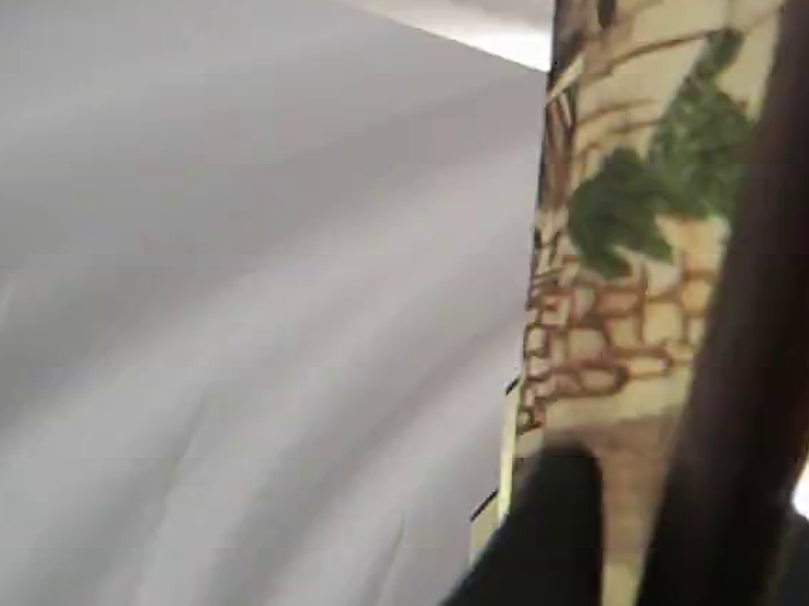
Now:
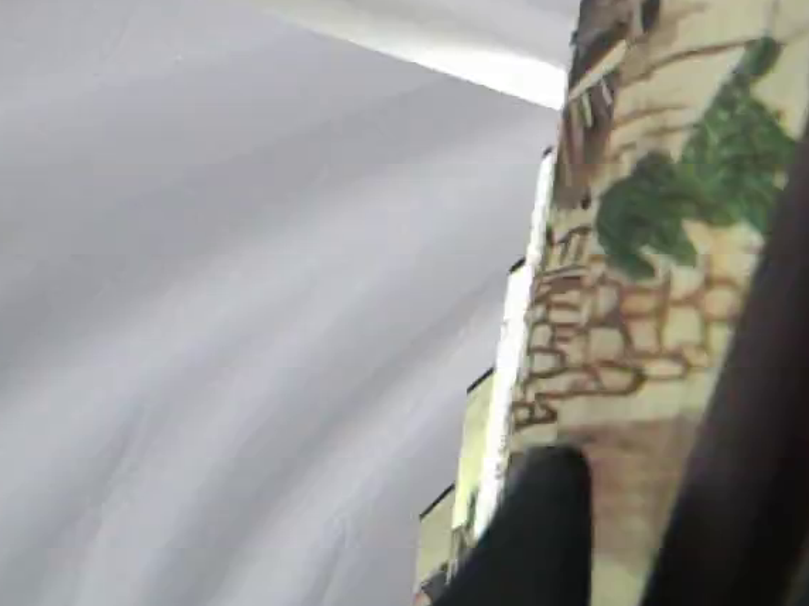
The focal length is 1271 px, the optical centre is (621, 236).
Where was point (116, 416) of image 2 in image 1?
[178, 415]
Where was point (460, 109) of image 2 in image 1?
[521, 112]
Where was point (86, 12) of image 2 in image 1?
[154, 14]
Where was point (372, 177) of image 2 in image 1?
[433, 179]
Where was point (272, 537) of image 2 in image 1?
[329, 538]
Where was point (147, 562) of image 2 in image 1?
[206, 561]
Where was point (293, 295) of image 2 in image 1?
[353, 297]
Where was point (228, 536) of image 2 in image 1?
[286, 536]
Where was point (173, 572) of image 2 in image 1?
[231, 571]
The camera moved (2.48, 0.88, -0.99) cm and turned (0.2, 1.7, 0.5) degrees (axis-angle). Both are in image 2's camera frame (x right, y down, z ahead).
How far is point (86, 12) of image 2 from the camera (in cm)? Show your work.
Same point in image 1: (154, 14)
Lens distortion: small
With the camera's turn undone = (154, 14) rotated by (-0.2, -1.7, -0.5) degrees = (109, 20)
Disparity in x = 109 − 86 = 23 px
Pixels from centre = 109 − 621 = -512 px
Depth = (focal length × move right − pixels from centre × move ahead) / disparity = (1271 × 2.48 − (-512) × (-0.99)) / 23 = (3152.08 − 506.88) / 23 = 2645.2 / 23 = 115.0 cm
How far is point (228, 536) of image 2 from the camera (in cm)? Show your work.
Same point in image 1: (286, 536)
Lens distortion: small
With the camera's turn undone = (286, 536) rotated by (-0.2, -1.7, -0.5) degrees = (248, 546)
Disparity in x = 248 − 228 = 20 px
Pixels from centre = 248 − 621 = -373 px
Depth = (focal length × move right − pixels from centre × move ahead) / disparity = (1271 × 2.48 − (-373) × (-0.99)) / 20 = (3152.08 − 369.27) / 20 = 2782.81 / 20 = 139.1 cm
